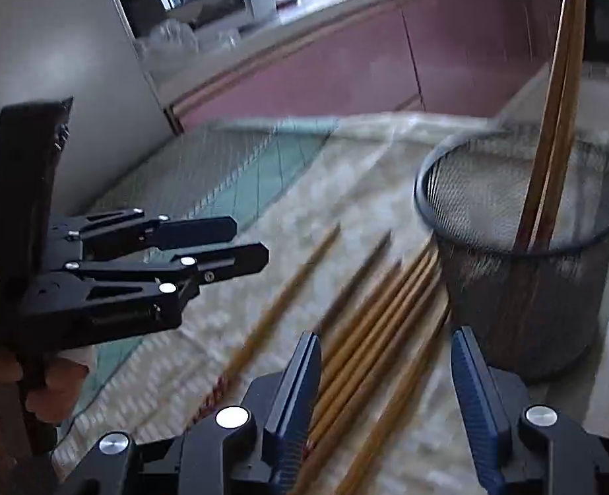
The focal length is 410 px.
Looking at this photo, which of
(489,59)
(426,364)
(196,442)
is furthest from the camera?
(489,59)

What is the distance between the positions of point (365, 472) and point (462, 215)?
5.10 inches

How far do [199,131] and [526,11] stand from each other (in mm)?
1807

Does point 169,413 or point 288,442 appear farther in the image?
point 169,413

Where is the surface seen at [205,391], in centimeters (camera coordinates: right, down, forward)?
(-6.5, 8.9, 24.1)

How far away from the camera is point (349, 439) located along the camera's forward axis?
0.185 meters

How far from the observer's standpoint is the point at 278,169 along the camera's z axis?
1.362 feet

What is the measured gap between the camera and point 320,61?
33.88 inches

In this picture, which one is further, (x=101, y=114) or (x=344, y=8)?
(x=344, y=8)

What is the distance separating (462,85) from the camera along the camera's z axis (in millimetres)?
1289

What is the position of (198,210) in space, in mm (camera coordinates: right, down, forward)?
(-113, -38, 418)

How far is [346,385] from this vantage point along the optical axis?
0.205 m

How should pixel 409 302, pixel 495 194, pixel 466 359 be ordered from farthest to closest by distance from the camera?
pixel 409 302 → pixel 495 194 → pixel 466 359

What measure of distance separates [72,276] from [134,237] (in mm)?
74

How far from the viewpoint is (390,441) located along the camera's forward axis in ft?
0.577

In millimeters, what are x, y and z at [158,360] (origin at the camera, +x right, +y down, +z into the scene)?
(-109, 81, 276)

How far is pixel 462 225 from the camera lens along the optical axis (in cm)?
17.6

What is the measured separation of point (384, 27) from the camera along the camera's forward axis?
955 mm

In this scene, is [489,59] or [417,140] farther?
[489,59]

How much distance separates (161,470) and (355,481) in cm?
12.9

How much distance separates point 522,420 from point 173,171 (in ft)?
1.691

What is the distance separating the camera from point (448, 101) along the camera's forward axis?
1257 mm

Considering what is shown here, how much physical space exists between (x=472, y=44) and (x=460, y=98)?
8.79 inches
